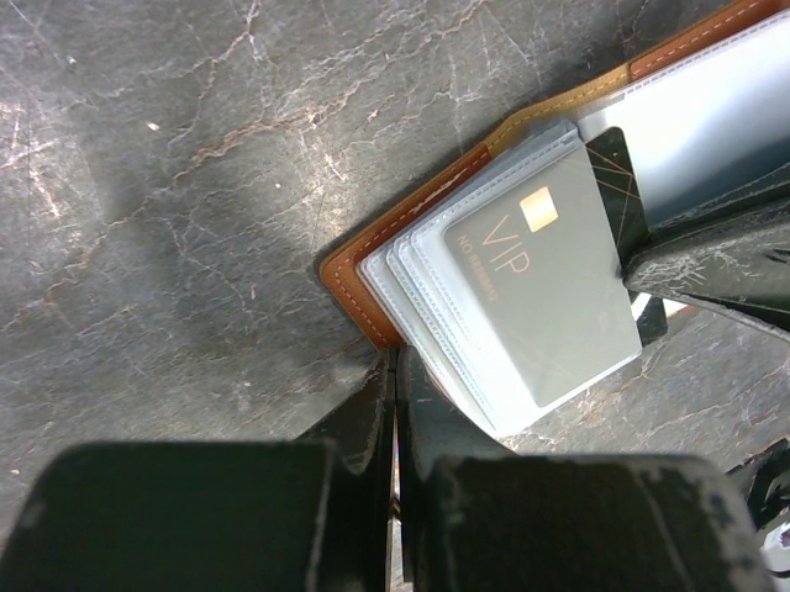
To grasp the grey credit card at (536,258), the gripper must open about 4.4 centimetres.
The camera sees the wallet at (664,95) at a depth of 13.0 centimetres.
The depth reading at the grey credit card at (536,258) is 13.9 centimetres.
